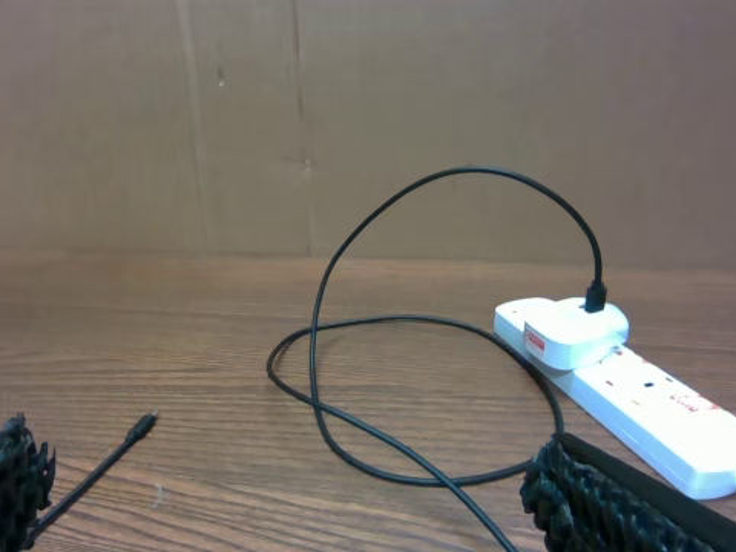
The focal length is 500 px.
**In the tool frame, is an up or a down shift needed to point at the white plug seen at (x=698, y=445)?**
down

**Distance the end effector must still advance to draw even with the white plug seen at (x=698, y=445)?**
15.5 cm

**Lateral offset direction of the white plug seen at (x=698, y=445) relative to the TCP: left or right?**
right

